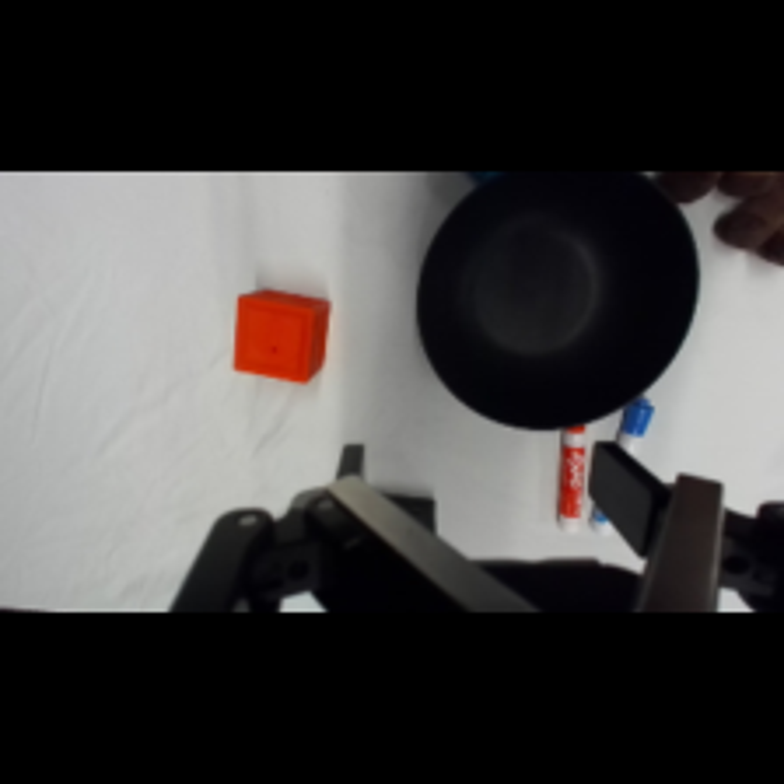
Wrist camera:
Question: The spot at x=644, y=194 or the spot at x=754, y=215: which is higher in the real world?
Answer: spot at x=644, y=194

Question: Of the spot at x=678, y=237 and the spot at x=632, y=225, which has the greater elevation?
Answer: spot at x=678, y=237

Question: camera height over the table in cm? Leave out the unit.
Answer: 34.5

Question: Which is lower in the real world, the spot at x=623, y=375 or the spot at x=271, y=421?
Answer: spot at x=271, y=421

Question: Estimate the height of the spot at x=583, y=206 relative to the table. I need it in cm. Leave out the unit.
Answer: 1.6

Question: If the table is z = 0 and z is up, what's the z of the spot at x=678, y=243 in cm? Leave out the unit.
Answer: 5.1

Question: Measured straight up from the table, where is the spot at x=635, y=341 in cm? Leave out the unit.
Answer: 3.1

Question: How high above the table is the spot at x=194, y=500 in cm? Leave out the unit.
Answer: 0.0

